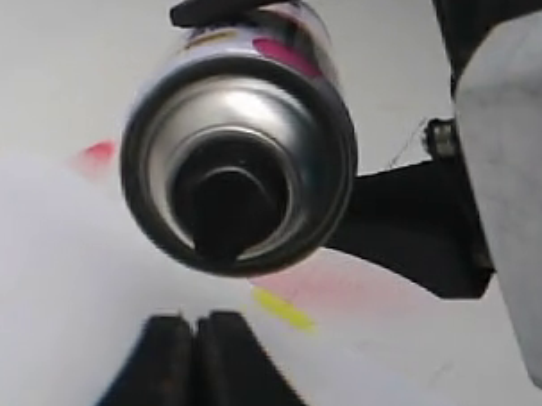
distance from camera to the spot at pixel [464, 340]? 0.415m
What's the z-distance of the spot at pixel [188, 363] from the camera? 0.100m
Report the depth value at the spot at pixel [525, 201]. 0.143m
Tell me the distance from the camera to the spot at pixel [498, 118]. 0.139m
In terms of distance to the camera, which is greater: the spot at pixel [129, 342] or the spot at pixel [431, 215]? The spot at pixel [129, 342]
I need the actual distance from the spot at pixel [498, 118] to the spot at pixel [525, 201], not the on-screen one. 0.014m
